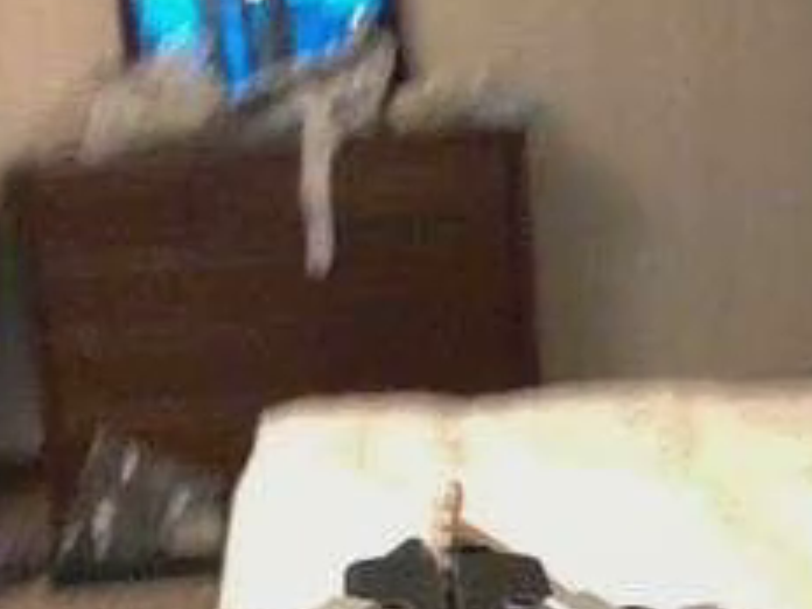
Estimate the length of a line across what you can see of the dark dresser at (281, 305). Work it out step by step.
Physical span ≈ 114.7 cm
Edges: (35, 337), (531, 274)
Span in the image = √((531 − 35)² + (337 − 274)²) = 500 px
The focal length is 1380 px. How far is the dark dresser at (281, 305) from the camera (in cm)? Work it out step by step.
Distance = focal length × physical span / span in the image = 1380 × 114.7 / 500 = 316.6 cm
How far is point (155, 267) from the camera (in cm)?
314.1
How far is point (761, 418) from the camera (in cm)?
158.8
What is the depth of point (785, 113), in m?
3.669
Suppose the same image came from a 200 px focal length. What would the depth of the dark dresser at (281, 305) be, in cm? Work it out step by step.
Distance = focal length × physical span / span in the image = 200 × 114.7 / 500 = 45.9 cm
